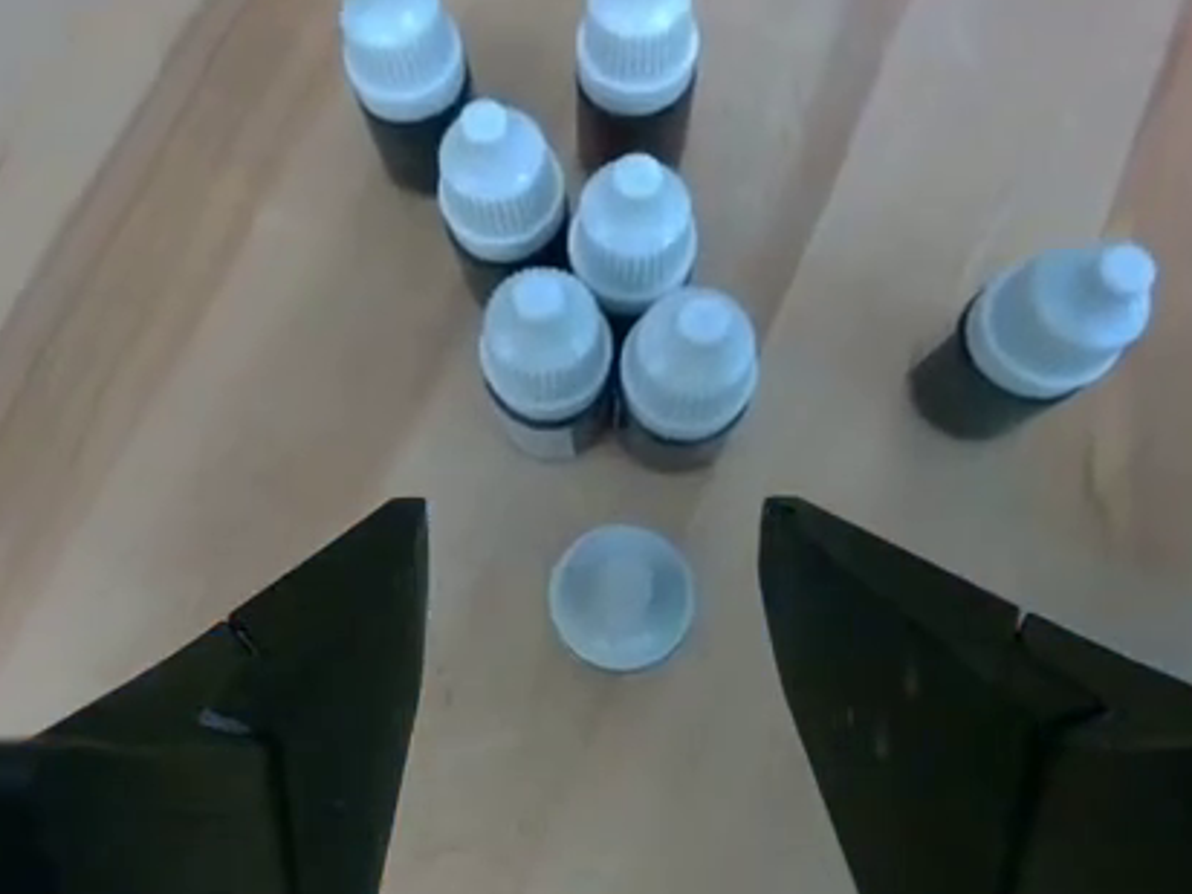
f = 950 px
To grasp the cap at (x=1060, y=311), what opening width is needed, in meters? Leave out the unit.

0.017

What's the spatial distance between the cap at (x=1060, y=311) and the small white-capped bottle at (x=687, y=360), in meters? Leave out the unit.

0.045

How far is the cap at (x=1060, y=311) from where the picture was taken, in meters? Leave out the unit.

0.112

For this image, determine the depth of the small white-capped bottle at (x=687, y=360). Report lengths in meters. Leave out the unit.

0.115

